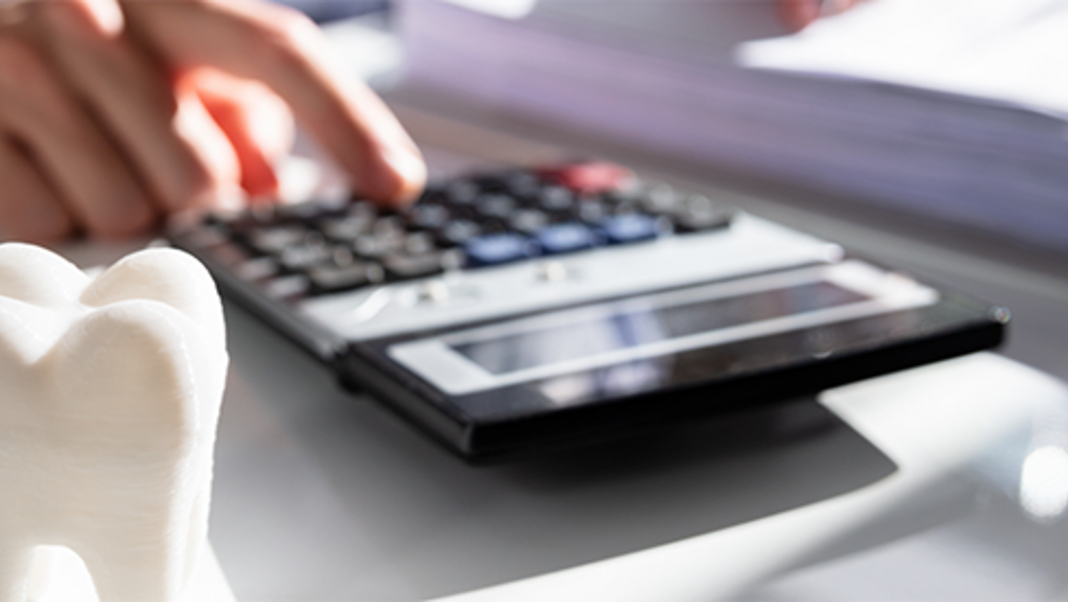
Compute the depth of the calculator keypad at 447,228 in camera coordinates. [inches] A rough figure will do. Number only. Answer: 17
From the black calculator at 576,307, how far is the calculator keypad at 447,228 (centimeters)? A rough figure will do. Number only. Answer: 6
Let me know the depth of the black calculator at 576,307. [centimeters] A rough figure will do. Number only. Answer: 39
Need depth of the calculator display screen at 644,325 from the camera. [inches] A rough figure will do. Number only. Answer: 15
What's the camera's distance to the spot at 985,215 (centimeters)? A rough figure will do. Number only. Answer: 49
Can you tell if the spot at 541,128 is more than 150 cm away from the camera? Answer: no
